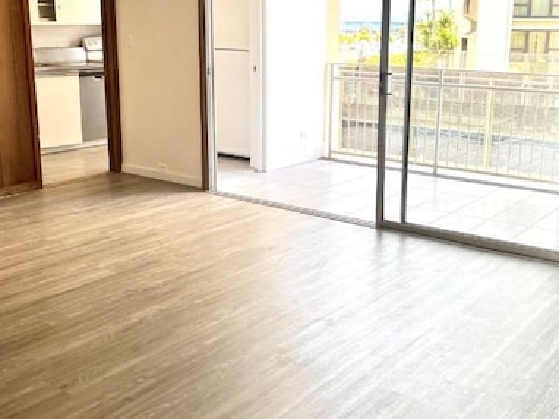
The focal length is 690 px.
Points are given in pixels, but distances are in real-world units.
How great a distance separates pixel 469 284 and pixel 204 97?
9.67 feet

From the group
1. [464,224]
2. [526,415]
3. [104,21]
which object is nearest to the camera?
[526,415]

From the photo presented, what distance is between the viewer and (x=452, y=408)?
2637 millimetres

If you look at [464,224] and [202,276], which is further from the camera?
[464,224]

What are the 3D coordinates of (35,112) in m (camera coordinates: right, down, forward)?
(-2.06, -0.83, 5.91)

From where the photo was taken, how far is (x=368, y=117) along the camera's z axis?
7.21m

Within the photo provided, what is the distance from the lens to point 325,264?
4.21 meters

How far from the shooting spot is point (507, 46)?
5265 millimetres

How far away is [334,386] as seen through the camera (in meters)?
2.80

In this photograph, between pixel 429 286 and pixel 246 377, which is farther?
pixel 429 286

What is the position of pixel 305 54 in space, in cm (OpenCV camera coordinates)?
(26, -157, 698)

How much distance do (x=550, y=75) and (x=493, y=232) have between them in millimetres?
1402

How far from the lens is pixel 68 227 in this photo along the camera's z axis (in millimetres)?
4952

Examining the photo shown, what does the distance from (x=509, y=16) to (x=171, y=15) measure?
2.79m

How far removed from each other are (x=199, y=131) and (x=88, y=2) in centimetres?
290

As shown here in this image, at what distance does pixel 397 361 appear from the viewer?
3.00 meters

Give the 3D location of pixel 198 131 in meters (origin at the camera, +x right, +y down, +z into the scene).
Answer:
(-0.70, -0.68, 5.98)

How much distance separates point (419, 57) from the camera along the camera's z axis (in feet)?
17.1

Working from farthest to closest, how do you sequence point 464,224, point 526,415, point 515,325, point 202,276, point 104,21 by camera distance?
point 104,21, point 464,224, point 202,276, point 515,325, point 526,415

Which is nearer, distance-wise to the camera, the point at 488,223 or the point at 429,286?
the point at 429,286

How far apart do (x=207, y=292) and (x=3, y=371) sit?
1150 mm

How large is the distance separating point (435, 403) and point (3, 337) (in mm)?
1981

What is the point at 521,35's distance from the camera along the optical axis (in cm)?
513
